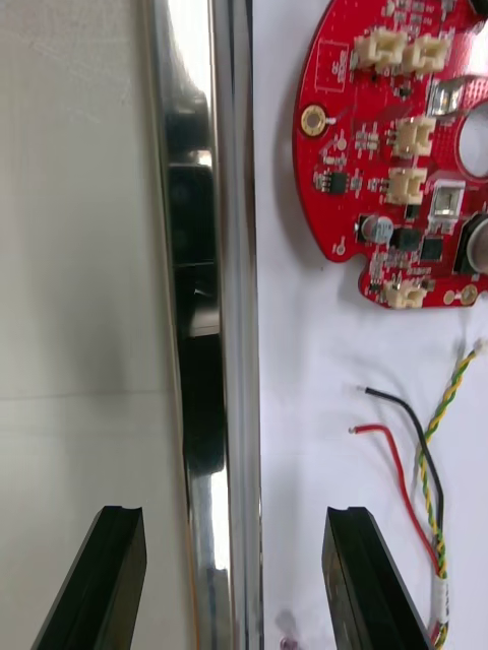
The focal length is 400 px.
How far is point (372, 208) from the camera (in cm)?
11.5
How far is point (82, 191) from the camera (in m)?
0.11
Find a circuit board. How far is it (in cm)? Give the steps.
Location: (380, 118)
Edges: (294, 154), (461, 154)
Size in pixels = 461 - 294 = 167 px
Physical size ≈ 4.8 cm
Depth = focal length · physical size / size in pixels = 400 · 4.8 / 167 = 11.5 cm
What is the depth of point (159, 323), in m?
0.12
